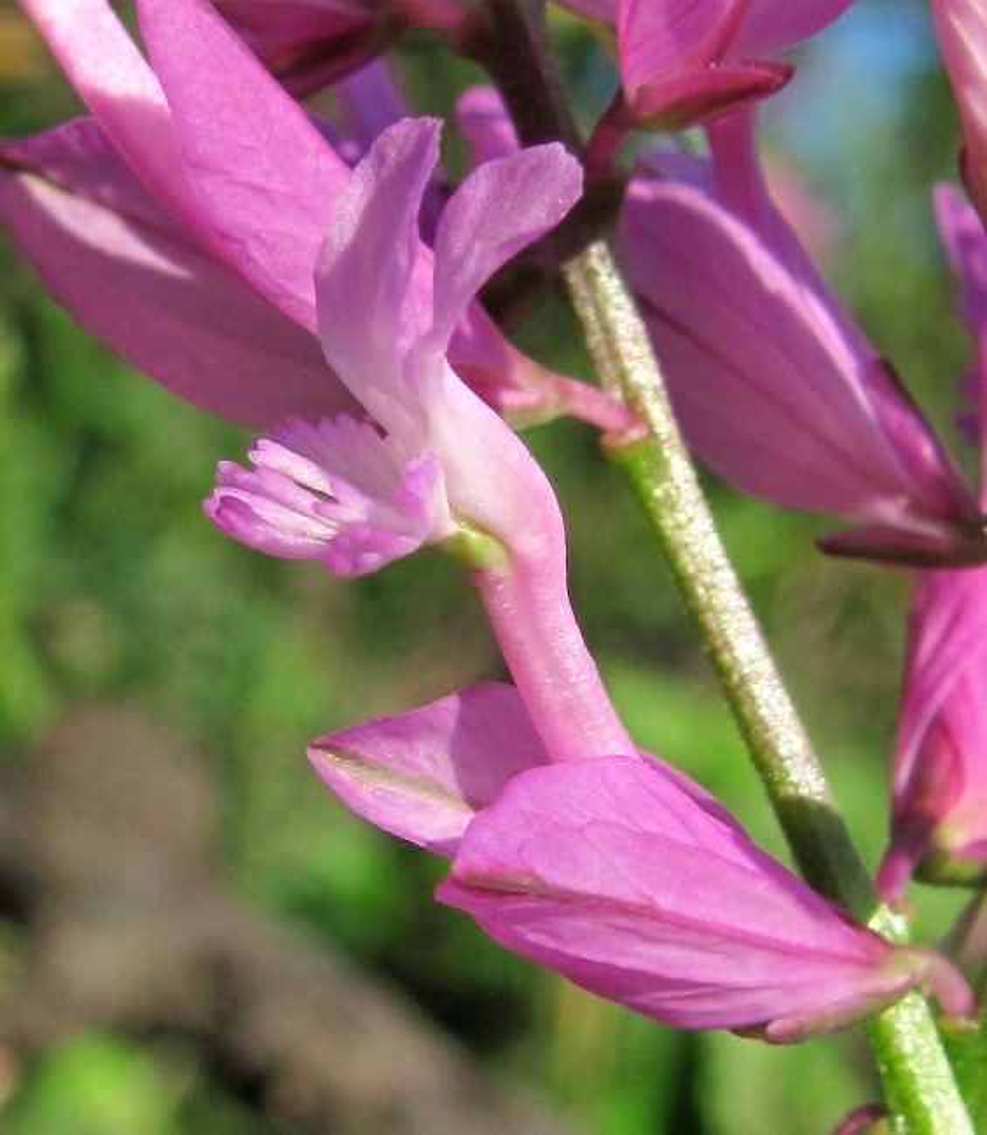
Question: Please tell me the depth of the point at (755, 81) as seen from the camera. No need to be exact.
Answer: 37 mm or so.

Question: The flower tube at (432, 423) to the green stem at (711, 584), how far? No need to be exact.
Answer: It comes to 5 mm.

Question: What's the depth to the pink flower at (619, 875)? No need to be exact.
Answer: 34 mm from the camera.

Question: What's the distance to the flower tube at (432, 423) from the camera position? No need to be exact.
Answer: Somewhere near 36 mm.

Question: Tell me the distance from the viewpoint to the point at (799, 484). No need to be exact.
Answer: I'd estimate 44 mm.

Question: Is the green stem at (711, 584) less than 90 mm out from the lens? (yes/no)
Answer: yes

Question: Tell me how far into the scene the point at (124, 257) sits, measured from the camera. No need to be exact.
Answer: 41 mm.

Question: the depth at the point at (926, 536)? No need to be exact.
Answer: Maybe 42 mm.

